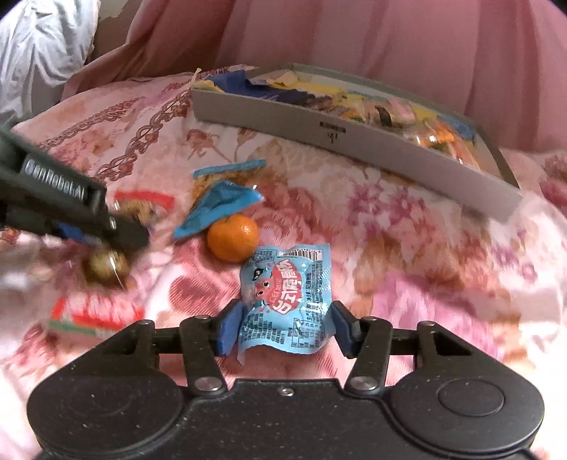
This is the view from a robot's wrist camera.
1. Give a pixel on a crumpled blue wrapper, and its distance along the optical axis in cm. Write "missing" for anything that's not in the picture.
[217, 207], 19.0 cm
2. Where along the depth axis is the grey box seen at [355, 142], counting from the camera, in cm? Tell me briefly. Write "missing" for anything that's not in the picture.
I'd say 20.9 cm.
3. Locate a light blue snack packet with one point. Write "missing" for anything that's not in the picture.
[287, 305]
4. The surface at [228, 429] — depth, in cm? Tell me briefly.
4.3 cm or so.
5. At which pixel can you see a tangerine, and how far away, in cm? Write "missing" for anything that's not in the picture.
[233, 238], 17.8 cm
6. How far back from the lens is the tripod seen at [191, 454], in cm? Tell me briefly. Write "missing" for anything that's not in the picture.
missing
